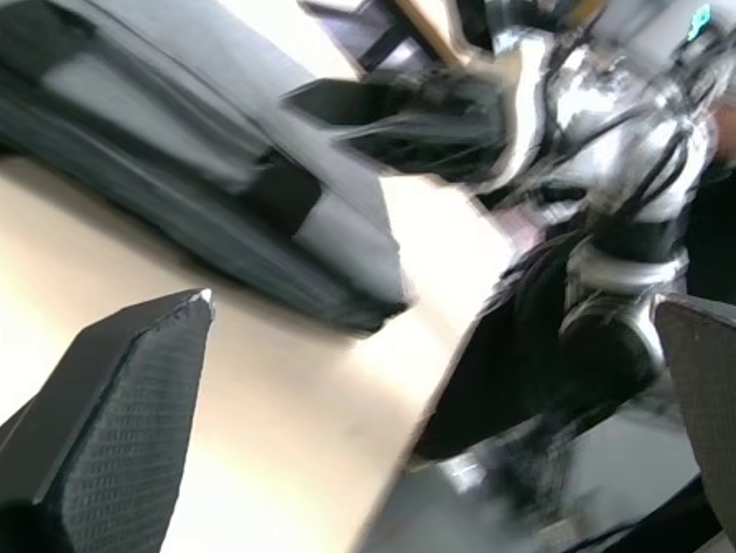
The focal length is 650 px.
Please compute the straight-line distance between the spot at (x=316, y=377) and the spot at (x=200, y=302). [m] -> 0.245
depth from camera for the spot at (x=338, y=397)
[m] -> 0.337
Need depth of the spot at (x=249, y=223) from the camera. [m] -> 0.332
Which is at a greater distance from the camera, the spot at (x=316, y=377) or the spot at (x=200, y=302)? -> spot at (x=316, y=377)
